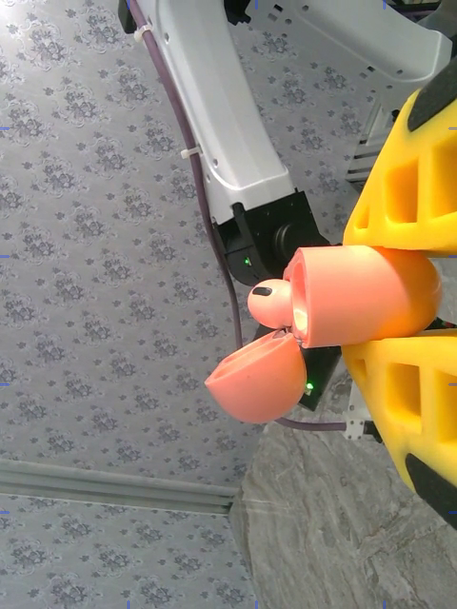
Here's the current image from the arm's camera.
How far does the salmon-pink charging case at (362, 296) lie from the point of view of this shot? 7.0 cm
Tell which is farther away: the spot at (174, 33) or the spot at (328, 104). the spot at (328, 104)
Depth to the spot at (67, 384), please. 67.9 cm
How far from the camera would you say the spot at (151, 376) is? 72.1 cm
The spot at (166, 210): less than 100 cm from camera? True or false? true
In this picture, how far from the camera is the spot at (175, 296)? 69.7 cm
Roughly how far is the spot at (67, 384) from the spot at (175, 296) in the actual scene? 25.4 cm
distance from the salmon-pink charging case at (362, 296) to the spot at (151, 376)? 69.0 cm
